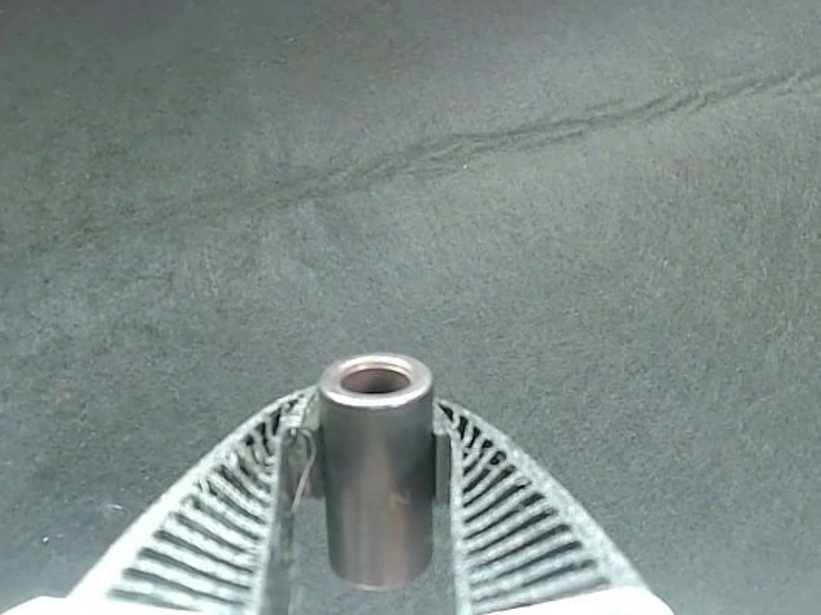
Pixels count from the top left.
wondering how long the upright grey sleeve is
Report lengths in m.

0.042 meters

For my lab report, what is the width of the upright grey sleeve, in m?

0.021 meters

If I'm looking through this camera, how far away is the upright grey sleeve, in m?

0.118 meters

